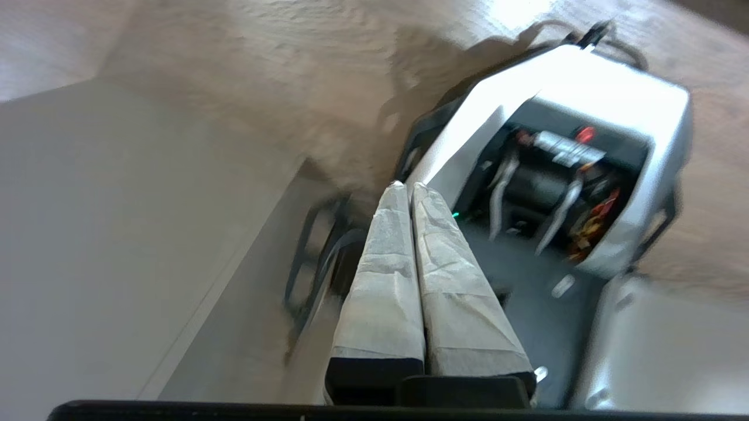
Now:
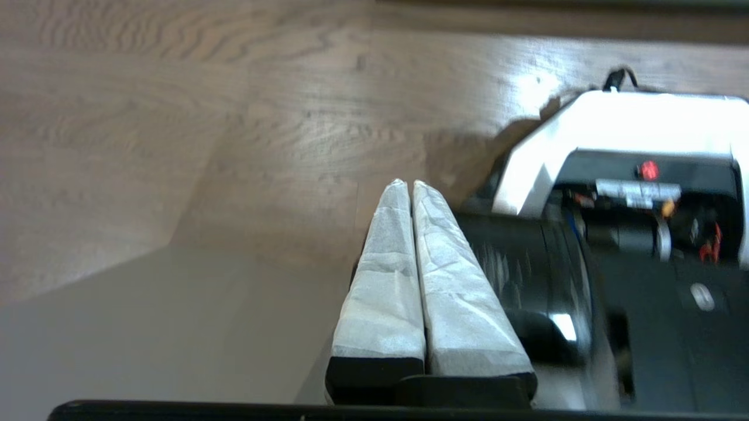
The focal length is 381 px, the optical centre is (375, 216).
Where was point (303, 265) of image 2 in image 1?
[248, 134]
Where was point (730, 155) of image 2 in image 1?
[649, 137]
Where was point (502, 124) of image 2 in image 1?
[478, 39]
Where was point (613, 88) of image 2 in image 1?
[590, 45]
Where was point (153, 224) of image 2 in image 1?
[75, 50]
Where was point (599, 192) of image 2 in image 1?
[537, 142]
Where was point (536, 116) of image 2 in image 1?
[512, 39]
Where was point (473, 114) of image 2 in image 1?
[453, 19]
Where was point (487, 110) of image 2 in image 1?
[469, 20]
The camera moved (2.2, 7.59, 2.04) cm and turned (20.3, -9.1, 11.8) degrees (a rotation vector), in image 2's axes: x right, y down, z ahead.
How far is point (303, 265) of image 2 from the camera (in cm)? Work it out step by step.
Same point in image 1: (248, 134)
Lens distortion: small
Corrected for the turn = (248, 134) rotated by (-20.3, 9.1, -11.8) degrees = (313, 291)
Shift in y = 291 - 265 = 26 px
Pixels from centre = 291 - 216 = 75 px
Depth = (focal length × move down - pixels from centre × move ahead) / shift = (381 × 7.59 - 75 × 2.04) / 26 = (2891.79 - 153) / 26 = 2738.79 / 26 = 105.3 cm
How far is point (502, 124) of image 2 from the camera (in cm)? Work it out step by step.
Same point in image 1: (478, 39)
Lens distortion: small
Corrected for the turn = (478, 39) rotated by (-20.3, 9.1, -11.8) degrees = (508, 158)
Shift in y = 158 - 124 = 34 px
Pixels from centre = 158 - 216 = -58 px
Depth = (focal length × move down - pixels from centre × move ahead) / shift = (381 × 7.59 - (-58) × 2.04) / 34 = (2891.79 - (-118.32)) / 34 = 3010.11 / 34 = 88.5 cm
